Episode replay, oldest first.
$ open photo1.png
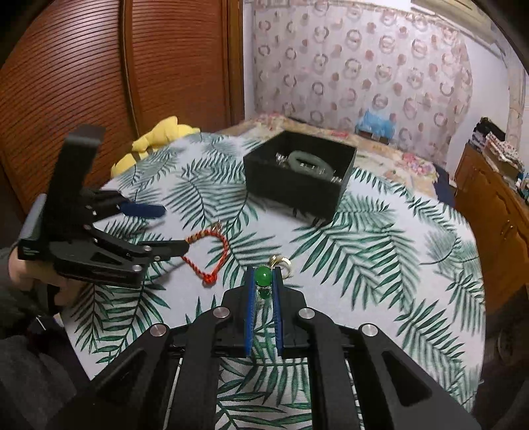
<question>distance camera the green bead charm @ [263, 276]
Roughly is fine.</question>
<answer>5 in.</answer>
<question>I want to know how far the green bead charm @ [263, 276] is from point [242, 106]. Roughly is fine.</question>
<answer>98 in.</answer>
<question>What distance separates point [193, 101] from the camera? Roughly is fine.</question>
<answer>39 in.</answer>
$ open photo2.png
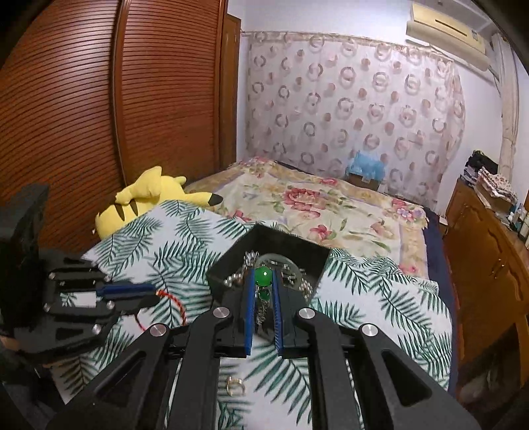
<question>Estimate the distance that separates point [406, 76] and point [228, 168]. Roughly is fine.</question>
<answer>71 in.</answer>
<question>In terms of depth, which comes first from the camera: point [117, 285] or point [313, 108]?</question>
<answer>Point [117, 285].</answer>
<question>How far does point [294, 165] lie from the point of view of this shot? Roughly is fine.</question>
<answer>85 in.</answer>
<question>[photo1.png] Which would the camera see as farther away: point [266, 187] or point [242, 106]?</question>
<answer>Point [242, 106].</answer>
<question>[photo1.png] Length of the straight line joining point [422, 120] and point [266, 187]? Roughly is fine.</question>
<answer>79 in.</answer>
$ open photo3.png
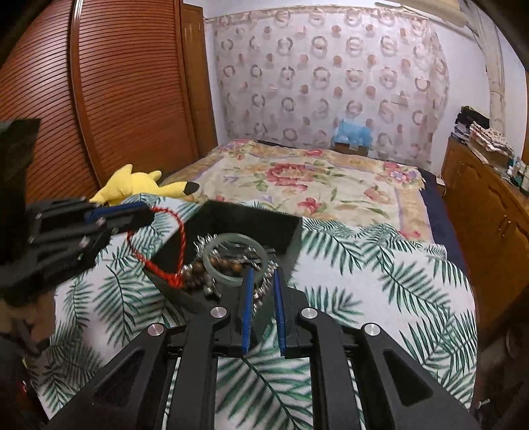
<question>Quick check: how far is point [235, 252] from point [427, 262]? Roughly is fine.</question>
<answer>10 in.</answer>
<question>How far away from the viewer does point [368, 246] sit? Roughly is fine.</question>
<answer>10 in.</answer>
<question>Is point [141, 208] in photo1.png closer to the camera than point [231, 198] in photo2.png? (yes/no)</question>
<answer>Yes.</answer>
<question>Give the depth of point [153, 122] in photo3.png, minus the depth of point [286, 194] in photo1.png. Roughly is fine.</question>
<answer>26 in.</answer>
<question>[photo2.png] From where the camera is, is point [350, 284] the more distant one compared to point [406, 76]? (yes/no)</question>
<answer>No.</answer>
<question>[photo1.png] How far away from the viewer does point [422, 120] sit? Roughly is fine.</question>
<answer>50 in.</answer>
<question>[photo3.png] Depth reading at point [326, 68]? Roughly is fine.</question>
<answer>54 in.</answer>
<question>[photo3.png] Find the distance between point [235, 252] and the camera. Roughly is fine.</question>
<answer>10 in.</answer>
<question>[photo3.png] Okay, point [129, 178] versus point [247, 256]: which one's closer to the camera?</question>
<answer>Point [247, 256].</answer>
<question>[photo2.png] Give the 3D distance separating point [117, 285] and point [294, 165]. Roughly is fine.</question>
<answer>86 in.</answer>
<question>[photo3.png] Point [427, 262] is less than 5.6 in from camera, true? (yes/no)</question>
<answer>No.</answer>
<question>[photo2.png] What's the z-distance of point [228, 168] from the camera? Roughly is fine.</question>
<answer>55 in.</answer>
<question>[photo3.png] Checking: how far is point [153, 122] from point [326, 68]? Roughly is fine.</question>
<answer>59 in.</answer>
